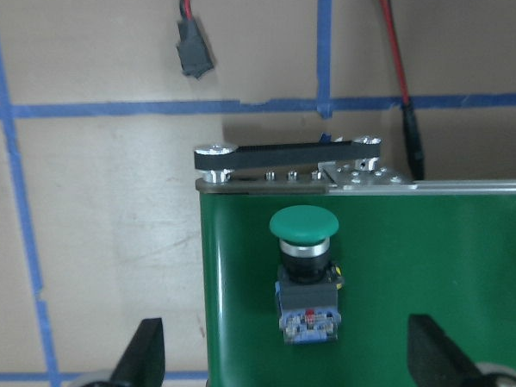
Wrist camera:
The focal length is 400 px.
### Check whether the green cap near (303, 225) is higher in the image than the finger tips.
Yes

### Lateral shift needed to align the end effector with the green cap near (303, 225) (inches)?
Right 0.7 inches

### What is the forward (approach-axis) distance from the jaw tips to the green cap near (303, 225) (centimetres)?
7.7 centimetres

